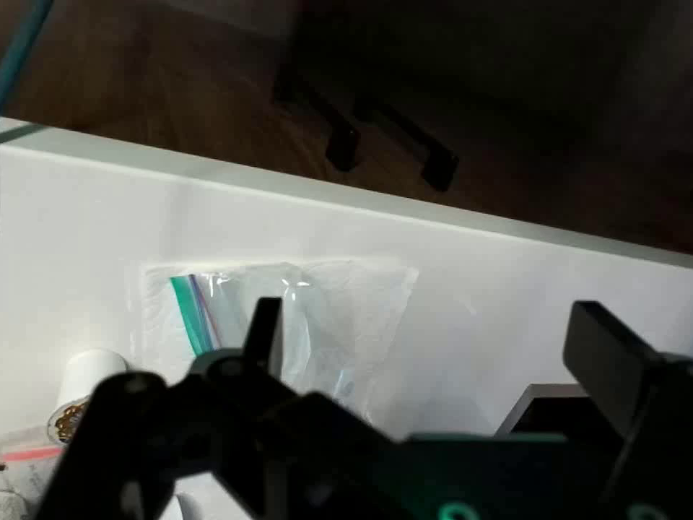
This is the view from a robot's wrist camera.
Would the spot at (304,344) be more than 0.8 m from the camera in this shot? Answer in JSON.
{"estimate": false}

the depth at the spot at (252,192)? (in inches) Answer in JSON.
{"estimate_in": 12.4}

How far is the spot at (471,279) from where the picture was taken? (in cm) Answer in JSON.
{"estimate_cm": 42.3}

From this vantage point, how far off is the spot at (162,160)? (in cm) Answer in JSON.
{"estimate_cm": 30.4}

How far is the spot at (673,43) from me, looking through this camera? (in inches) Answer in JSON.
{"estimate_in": 62.1}

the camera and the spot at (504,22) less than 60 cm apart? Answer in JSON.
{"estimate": false}

